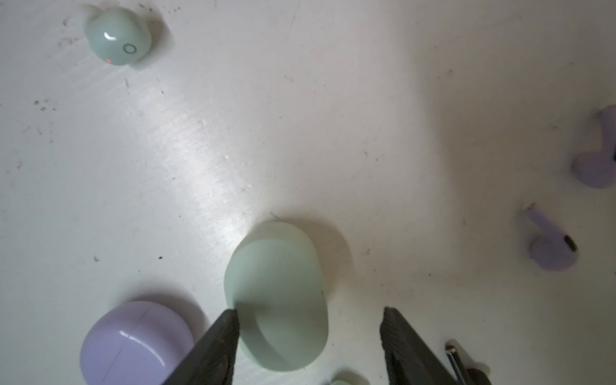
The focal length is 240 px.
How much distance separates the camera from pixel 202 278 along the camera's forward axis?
0.408 feet

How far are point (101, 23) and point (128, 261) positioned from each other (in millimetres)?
96

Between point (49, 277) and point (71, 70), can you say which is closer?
point (71, 70)

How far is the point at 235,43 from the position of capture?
0.098 metres

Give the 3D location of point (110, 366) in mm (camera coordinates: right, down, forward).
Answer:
(-88, 73, 112)

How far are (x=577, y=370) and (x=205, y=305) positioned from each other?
0.209m

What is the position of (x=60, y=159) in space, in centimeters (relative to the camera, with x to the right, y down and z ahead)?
(-11.1, -1.4, 11.0)

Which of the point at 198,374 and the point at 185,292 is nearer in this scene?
the point at 198,374

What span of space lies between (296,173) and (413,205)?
2.24 inches

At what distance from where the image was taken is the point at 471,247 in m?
0.121

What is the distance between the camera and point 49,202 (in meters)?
0.115

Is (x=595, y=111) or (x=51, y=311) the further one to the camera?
(x=51, y=311)

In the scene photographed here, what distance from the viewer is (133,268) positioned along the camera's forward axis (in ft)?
0.403

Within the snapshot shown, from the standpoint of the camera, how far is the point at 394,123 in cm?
10.7

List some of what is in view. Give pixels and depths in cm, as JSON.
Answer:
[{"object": "black earbud", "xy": [477, 382], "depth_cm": 13.2}, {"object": "pale mint charging case", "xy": [276, 297], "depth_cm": 9.6}, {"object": "shut lilac case", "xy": [133, 349], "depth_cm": 11.1}]

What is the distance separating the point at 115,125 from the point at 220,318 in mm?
89

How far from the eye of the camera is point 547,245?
11.3cm

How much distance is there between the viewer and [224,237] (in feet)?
0.391
